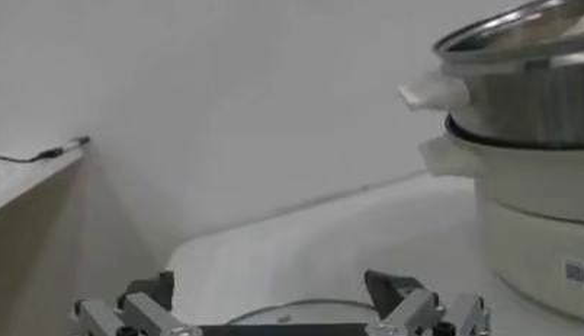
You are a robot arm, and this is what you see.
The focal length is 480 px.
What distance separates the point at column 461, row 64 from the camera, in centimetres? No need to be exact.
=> 37
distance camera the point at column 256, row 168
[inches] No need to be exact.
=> 30
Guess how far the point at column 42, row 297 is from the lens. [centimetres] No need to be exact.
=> 83
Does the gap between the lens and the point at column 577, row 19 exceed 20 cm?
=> yes
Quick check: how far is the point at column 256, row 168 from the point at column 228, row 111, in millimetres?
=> 101
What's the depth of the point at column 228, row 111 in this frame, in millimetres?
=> 739
